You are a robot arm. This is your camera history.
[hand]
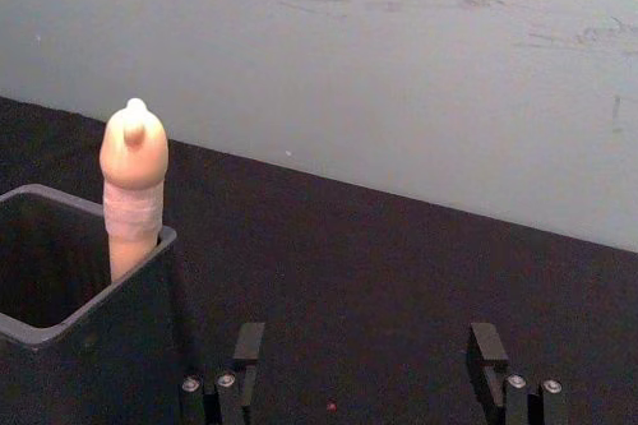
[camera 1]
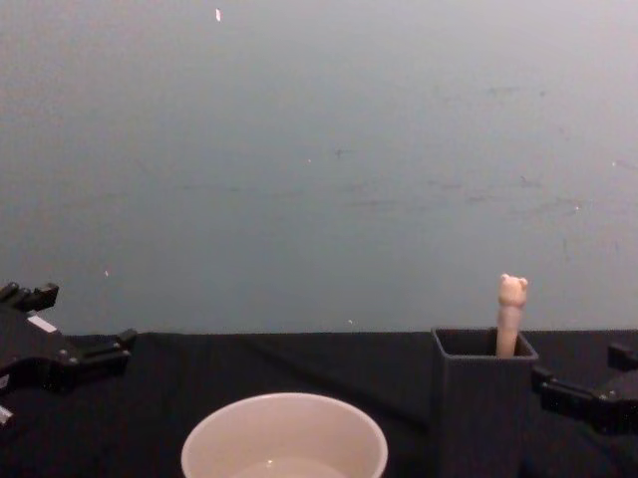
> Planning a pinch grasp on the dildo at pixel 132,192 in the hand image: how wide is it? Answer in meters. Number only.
0.015
